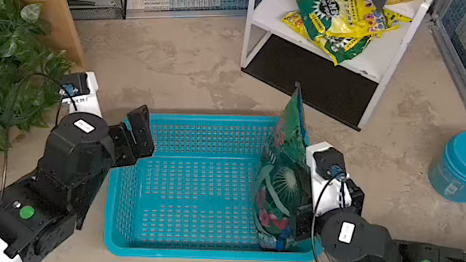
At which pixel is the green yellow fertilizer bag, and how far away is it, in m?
(341, 25), 0.898 m
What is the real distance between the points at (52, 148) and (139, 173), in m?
0.433
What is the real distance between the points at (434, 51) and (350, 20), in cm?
37.2
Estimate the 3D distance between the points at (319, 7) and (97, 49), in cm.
53.7
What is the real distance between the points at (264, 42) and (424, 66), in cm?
37.4
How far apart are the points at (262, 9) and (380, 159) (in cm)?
38.5
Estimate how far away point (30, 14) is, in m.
0.867
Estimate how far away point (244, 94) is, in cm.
107.3
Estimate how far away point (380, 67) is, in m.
0.913
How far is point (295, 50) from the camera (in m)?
0.948
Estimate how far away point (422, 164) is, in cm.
95.5
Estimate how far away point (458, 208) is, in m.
0.912
